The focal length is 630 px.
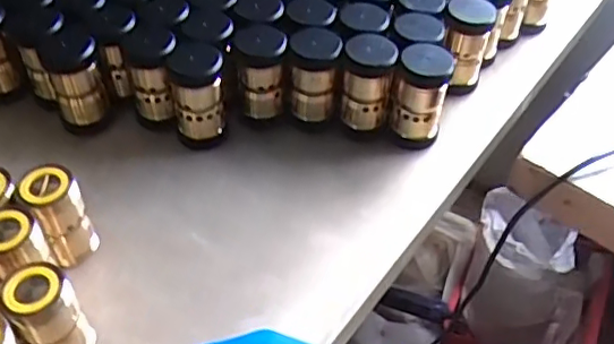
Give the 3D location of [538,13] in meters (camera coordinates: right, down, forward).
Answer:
(0.225, -0.154, 0.614)

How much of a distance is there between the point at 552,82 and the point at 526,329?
23.21 inches

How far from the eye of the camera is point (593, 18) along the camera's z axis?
25.85 inches

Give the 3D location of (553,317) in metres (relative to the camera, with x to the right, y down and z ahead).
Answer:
(0.427, 0.252, 1.098)

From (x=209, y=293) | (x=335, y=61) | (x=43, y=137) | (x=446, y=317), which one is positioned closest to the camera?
(x=209, y=293)

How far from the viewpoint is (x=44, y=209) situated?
0.427 m

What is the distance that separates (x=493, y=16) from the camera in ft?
1.766

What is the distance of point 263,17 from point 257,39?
32mm

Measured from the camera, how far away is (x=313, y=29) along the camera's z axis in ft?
1.729

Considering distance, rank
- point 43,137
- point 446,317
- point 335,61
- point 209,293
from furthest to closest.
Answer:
point 446,317, point 43,137, point 335,61, point 209,293

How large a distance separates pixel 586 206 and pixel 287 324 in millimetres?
275

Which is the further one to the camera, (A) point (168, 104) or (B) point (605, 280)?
(B) point (605, 280)

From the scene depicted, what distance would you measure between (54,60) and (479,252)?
31.45 inches

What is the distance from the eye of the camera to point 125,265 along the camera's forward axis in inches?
18.74

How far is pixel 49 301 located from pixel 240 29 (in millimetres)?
263

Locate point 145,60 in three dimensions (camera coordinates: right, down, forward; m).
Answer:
(-0.129, -0.090, 0.508)

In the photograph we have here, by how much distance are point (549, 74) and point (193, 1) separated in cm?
34.6

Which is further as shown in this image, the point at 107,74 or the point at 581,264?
the point at 581,264

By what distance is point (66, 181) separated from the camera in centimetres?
43.3

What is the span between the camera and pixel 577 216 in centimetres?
54.6

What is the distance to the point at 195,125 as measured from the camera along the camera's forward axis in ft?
1.731

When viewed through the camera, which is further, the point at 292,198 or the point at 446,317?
the point at 446,317

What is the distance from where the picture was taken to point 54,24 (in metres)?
0.531
